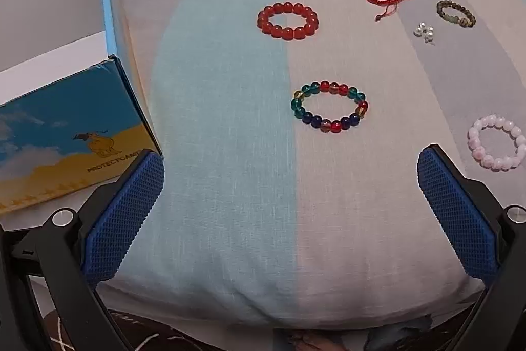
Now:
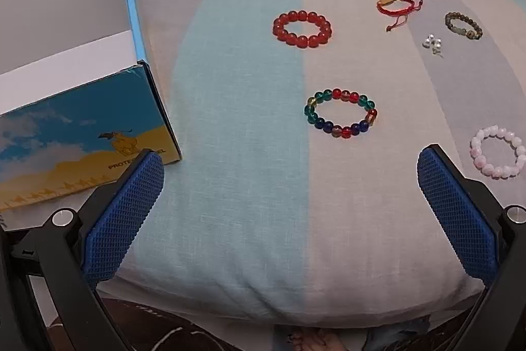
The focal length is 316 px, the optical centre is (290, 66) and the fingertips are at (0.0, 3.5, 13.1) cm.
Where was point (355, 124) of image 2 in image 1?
[345, 117]
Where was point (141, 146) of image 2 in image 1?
[120, 146]
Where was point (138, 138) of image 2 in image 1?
[114, 139]
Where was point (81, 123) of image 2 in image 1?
[53, 125]
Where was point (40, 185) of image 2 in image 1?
[20, 191]
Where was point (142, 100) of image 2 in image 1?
[117, 98]
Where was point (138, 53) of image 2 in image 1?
[109, 47]
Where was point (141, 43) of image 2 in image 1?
[113, 38]
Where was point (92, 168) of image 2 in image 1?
[71, 172]
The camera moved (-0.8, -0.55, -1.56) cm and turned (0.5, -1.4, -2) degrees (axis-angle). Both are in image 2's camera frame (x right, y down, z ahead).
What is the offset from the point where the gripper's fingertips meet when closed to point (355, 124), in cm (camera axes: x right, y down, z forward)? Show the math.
In image 1: (345, 117)
Lens distortion: small
Without the rotation = (345, 117) rotated by (-0.5, 1.4, 2) degrees = (351, 122)
Shift in x = 351 - 355 = -4 px, too small to triangulate
Depth ≈ 29.5 cm
Right of the camera ≈ 6.3 cm
Down from the camera ≈ 5.5 cm
From the fingertips = (right, down, depth) - fingertips = (6.3, 5.5, 29.5) - (0.0, 3.5, 13.1) = (6.3, 2.0, 16.4) cm
Between the fingers? no
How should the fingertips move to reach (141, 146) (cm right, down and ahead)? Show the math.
In image 1: (120, 146)
Lens distortion: too large to triangulate
Depth ≈ 22.9 cm
Right of the camera ≈ -12.1 cm
Down from the camera ≈ 6.4 cm
From the fingertips = (right, down, depth) - fingertips = (-12.1, 6.4, 22.9) - (0.0, 3.5, 13.1) = (-12.1, 2.9, 9.8) cm
Between the fingers? no
